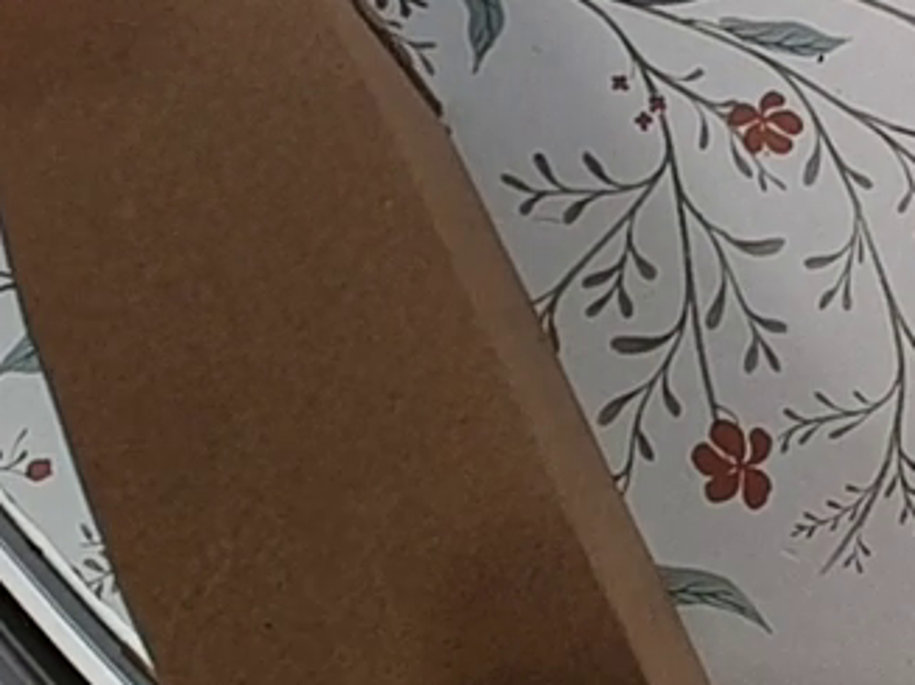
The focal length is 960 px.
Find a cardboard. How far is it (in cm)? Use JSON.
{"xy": [379, 549], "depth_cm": 9.8}
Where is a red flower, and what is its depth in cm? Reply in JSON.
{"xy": [731, 457], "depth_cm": 18.9}
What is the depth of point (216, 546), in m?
0.094
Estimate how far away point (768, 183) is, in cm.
19.7
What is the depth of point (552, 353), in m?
0.201
